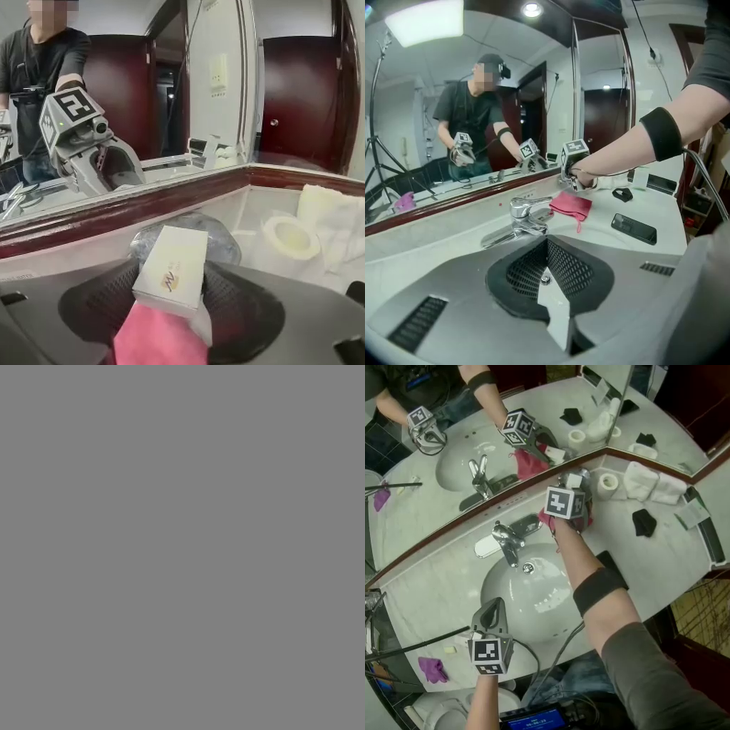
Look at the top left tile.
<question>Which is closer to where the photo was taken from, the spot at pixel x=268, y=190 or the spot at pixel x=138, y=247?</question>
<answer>spot at pixel x=138, y=247</answer>
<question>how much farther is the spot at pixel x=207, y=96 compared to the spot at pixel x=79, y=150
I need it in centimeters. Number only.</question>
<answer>47.2</answer>
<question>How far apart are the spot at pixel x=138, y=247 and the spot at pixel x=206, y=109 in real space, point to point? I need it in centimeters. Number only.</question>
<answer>69.4</answer>
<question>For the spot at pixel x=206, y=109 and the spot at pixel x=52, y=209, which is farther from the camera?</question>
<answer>spot at pixel x=206, y=109</answer>
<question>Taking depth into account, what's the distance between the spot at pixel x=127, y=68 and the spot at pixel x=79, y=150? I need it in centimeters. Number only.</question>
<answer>142.8</answer>
